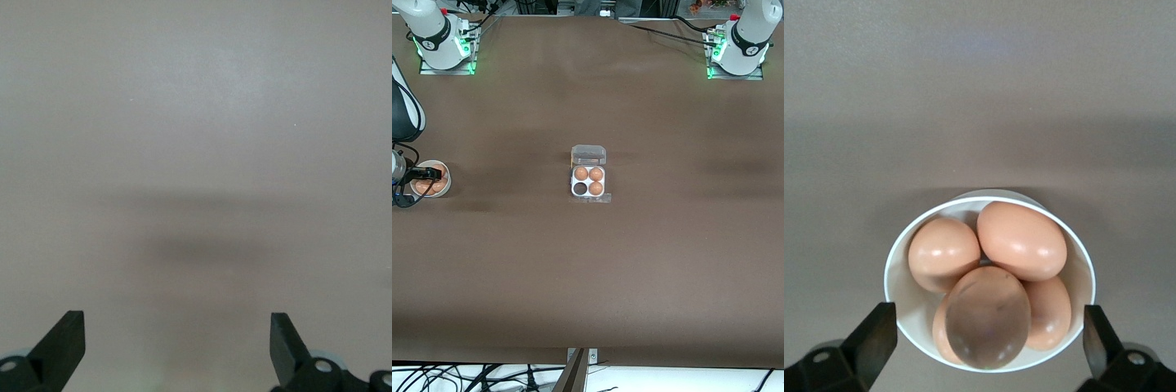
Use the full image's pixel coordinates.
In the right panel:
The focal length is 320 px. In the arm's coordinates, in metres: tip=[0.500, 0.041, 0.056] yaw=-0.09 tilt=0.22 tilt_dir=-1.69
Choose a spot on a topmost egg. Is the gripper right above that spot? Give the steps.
Topmost egg: pixel (986, 316)
Spot straight below the gripper: (993, 311)
Offset right in the image ≈ -0.001 m
Offset up in the image ≈ 0.012 m
Image right, in the arm's axes = (cos(yaw), sin(yaw)) = (cos(-0.09), sin(-0.09)) = (0.996, -0.090)
Image up, in the arm's axes = (-sin(yaw), cos(yaw)) = (0.090, 0.996)
Move = offset right * image right + offset up * image up = -0.001 * (0.996, -0.090) + 0.012 * (0.090, 0.996) = (0.000, 0.012) m
New position = tip + move = (0.500, 0.041) + (0.000, 0.012) = (0.500, 0.053) m
Length of the move = sqrt(0.000^2 + 0.012^2) = 0.012 m
Lined up (within 0.02 m)? 0.012 < 0.02, so yes
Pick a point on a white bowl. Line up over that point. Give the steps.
White bowl: pixel (913, 301)
Spot straight below the gripper: (993, 311)
Offset right in the image ≈ -0.052 m
Offset up in the image ≈ -0.017 m (as if seen from straight overhead; perspective puts the point's pixel above the landing spot)
Image right, in the arm's axes = (cos(yaw), sin(yaw)) = (cos(-0.09), sin(-0.09)) = (0.996, -0.090)
Image up, in the arm's axes = (-sin(yaw), cos(yaw)) = (0.090, 0.996)
Move = offset right * image right + offset up * image up = -0.052 * (0.996, -0.090) + (-0.017) * (0.090, 0.996) = (-0.053, -0.012) m
New position = tip + move = (0.500, 0.041) + (-0.053, -0.012) = (0.447, 0.029) m
Length of the move = sqrt((-0.053)^2 + (-0.012)^2) = 0.054 m
Lined up to begin with (within 0.02 m)? 0.054 >= 0.02, so no
